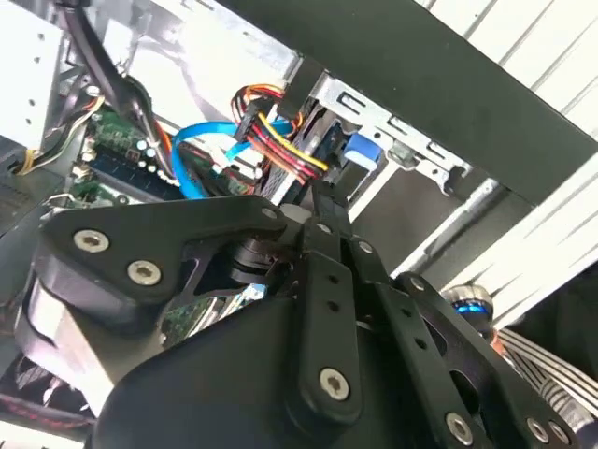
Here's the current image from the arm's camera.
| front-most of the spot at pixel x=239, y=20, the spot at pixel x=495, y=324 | The spot at pixel x=239, y=20. |
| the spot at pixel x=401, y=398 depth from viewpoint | 7.4 cm. |
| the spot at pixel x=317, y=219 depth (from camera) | 12.5 cm. |
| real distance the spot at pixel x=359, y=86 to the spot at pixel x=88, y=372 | 12.9 cm. |
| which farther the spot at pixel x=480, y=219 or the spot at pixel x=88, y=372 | The spot at pixel x=480, y=219. |
